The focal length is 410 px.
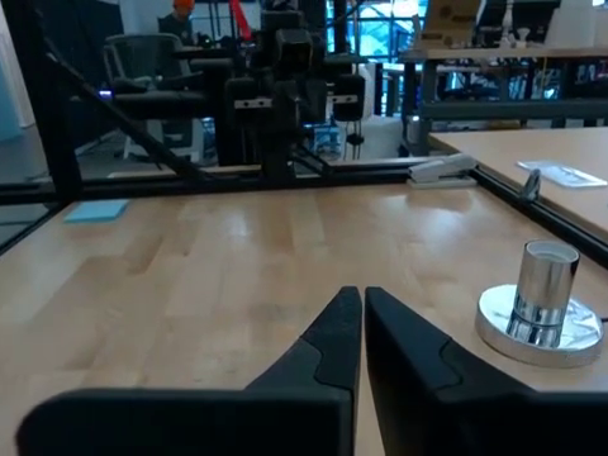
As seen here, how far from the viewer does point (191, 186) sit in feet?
2.332

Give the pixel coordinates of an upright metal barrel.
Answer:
(541, 300)

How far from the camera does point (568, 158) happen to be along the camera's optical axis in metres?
0.813

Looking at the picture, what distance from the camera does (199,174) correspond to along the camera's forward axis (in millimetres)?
727

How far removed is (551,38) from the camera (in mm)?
2138

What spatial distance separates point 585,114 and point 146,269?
246.8 cm

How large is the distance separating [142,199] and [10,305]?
0.306m

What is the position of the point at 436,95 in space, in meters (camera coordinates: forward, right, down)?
(2.242, 0.733, -0.732)

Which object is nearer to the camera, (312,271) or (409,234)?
(312,271)

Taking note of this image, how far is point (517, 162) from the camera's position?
0.804 meters

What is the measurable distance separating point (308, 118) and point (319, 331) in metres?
0.537

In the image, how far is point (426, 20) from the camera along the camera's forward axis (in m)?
2.141

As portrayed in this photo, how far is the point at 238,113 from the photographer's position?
55.6 centimetres

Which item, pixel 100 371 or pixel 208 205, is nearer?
pixel 100 371

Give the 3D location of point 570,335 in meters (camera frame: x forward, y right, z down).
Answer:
(0.319, 0.214, 0.086)

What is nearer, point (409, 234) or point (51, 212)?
point (409, 234)

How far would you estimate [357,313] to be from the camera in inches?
3.40

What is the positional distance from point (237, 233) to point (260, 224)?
39 mm
